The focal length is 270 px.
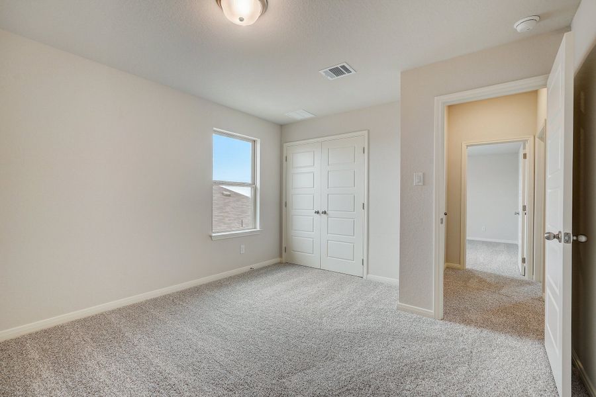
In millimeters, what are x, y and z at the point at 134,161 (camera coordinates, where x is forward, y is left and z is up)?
(2988, 1775, 400)

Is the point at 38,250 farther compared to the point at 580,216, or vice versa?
the point at 38,250

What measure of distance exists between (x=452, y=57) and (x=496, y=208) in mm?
6369

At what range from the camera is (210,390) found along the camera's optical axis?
1626 millimetres

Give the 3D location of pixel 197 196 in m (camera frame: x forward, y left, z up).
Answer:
(3.60, 1.32, 0.02)

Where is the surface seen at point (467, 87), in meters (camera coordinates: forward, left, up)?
(2.48, -1.53, 1.01)

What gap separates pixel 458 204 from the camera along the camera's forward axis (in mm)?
4488

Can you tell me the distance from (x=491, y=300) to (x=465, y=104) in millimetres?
2950

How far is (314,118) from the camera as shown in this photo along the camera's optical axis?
4.49 m

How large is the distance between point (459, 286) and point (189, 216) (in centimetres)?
358

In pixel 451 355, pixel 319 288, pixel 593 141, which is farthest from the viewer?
pixel 319 288

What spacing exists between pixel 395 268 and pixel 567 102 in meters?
2.67

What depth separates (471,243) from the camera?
7.03 metres

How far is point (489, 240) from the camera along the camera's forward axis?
7375 mm

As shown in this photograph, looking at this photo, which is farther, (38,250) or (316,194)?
(316,194)

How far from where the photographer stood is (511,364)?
6.17ft

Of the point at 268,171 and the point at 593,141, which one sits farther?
the point at 268,171

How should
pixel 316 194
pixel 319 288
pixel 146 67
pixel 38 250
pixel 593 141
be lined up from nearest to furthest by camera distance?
pixel 593 141 < pixel 38 250 < pixel 146 67 < pixel 319 288 < pixel 316 194

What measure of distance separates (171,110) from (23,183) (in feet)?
5.22

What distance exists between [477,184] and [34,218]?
898 centimetres

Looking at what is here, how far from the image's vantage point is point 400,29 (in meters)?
2.13

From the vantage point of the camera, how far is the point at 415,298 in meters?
2.72

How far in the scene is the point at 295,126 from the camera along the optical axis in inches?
187
